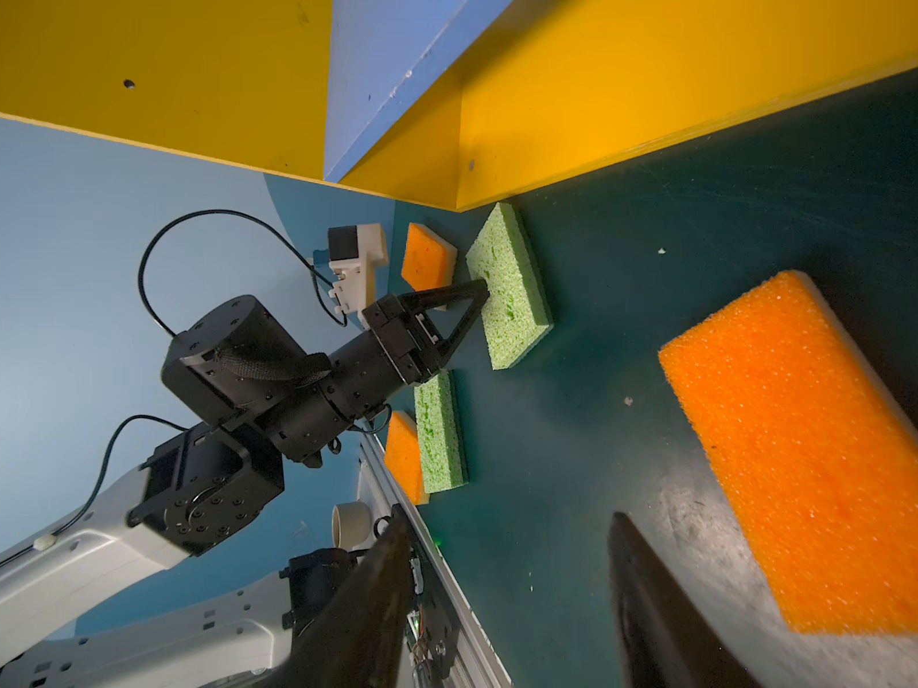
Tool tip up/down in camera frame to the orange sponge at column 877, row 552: Down
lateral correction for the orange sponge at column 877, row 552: Right
